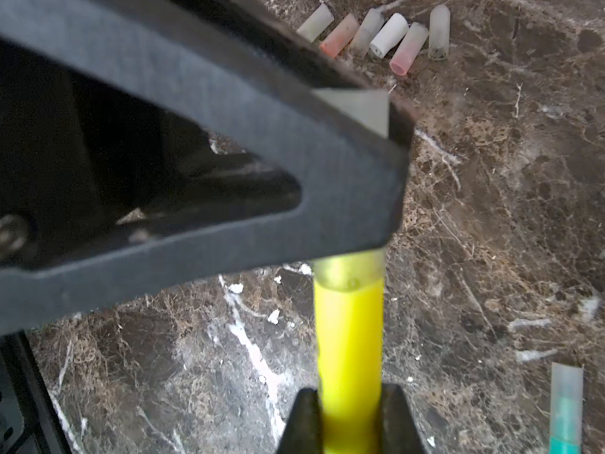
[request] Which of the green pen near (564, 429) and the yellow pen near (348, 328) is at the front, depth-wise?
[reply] the yellow pen
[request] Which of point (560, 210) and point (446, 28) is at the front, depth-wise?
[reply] point (560, 210)
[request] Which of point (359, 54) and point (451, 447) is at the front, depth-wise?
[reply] point (451, 447)
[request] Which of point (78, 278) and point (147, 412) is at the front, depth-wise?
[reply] point (78, 278)
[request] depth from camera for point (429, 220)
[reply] approx. 0.246 meters
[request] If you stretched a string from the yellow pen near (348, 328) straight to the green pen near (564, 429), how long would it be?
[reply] approx. 0.190 meters
